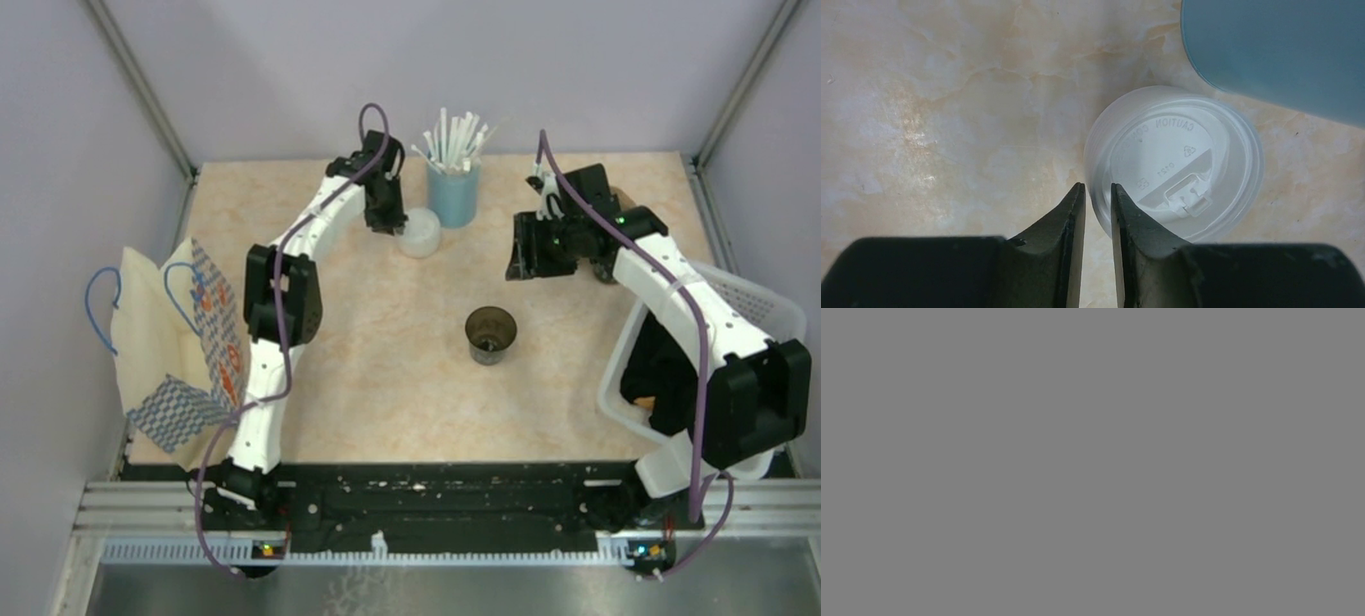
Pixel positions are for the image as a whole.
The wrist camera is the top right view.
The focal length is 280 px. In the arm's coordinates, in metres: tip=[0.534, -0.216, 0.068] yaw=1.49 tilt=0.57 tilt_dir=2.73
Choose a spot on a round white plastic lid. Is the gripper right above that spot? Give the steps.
Round white plastic lid: at (1176, 161)
Spot straight below the gripper: (1097, 190)
Error right in the picture ≈ 0.045 m
Error up in the picture ≈ 0.013 m
Picture right, in the arm's axes = (cos(yaw), sin(yaw)) = (cos(1.49), sin(1.49)) = (0.081, 0.997)
Picture up, in the arm's axes = (-sin(yaw), cos(yaw)) = (-0.997, 0.081)
Move = error right × picture right + error up × picture up = 0.045 × (0.081, 0.997) + 0.013 × (-0.997, 0.081) = (-0.009, 0.046) m
New position = tip + move = (0.534, -0.216) + (-0.009, 0.046) = (0.525, -0.170) m
Length of the move = √((-0.009)² + 0.046²) = 0.047 m
Lined up (within 0.02 m)? 0.047 ≥ 0.02, so no
